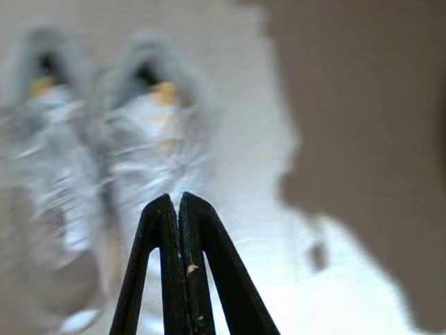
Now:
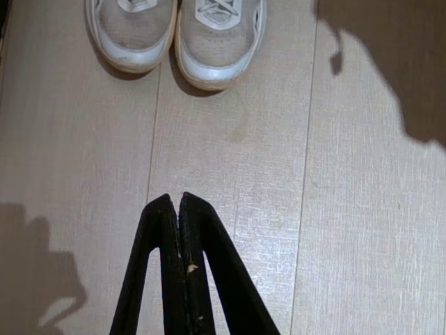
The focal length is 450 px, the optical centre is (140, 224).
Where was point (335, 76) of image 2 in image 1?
[317, 273]
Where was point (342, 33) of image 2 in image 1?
[321, 216]
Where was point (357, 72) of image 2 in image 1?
[346, 263]
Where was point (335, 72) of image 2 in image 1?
[318, 267]
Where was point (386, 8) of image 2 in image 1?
[364, 179]
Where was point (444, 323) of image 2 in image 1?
out of view
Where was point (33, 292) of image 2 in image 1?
out of view
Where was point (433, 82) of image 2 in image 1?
[436, 257]
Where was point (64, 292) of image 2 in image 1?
out of view
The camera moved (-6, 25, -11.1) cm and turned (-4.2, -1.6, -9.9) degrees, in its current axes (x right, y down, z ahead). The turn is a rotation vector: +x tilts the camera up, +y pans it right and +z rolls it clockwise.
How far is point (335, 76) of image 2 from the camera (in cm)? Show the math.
Match in image 1: (317, 273)
Lens distortion: small
Without the rotation = (317, 273) rotated by (4.2, 1.6, 9.9) degrees = (322, 271)
Shift in y = 271 - 76 = 195 px
Pixels from centre = 271 - 224 = 47 px
Depth = (focal length · move down - pixels from centre · move ahead) / shift = (450 · 25 - 47 · (-11.1)) / 195 = (11250 - (-521.7)) / 195 = 11771.7 / 195 = 60.4 cm
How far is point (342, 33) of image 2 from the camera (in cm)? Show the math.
Match in image 1: (321, 216)
Lens distortion: small
Without the rotation = (321, 216) rotated by (4.2, 1.6, 9.9) degrees = (338, 216)
Shift in y = 216 - 33 = 183 px
Pixels from centre = 216 - 224 = -8 px
Depth = (focal length · move down - pixels from centre · move ahead) / shift = (450 · 25 - (-8) · (-11.1)) / 183 = (11250 - 88.8) / 183 = 11161.2 / 183 = 61.0 cm
